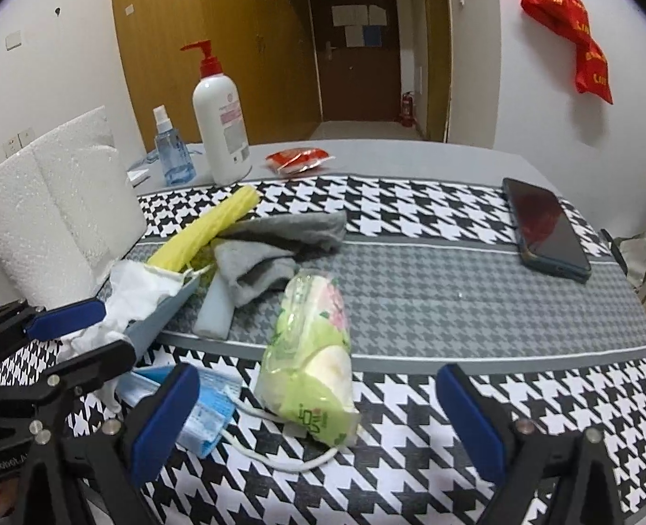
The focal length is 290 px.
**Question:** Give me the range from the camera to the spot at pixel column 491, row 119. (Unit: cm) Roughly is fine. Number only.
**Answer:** 98

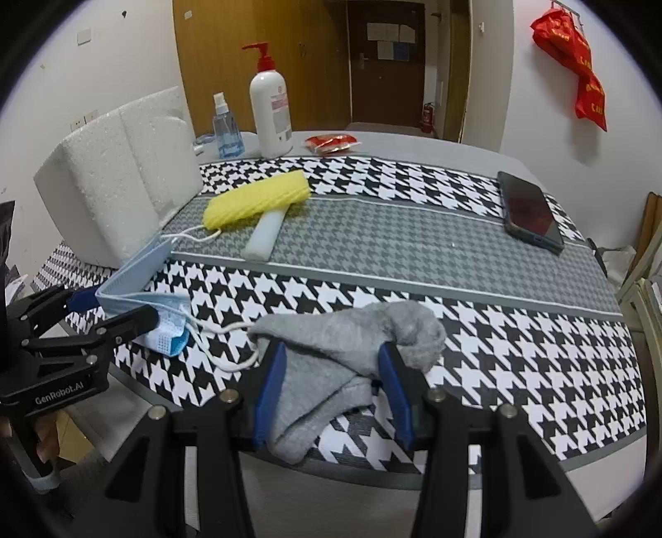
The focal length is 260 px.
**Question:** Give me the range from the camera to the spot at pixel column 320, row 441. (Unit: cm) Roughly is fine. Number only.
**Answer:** 11

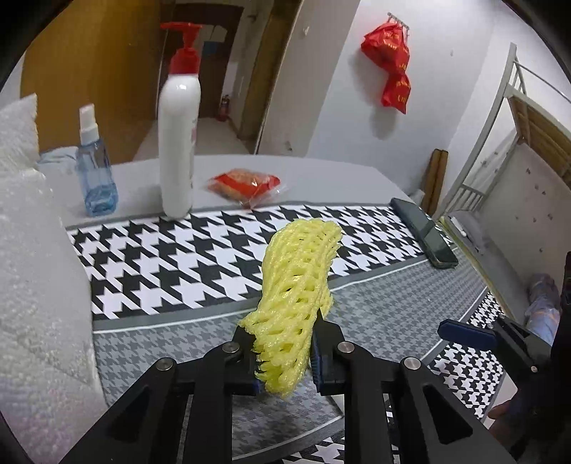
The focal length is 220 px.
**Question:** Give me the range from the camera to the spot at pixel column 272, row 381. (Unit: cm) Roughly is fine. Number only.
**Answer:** 7

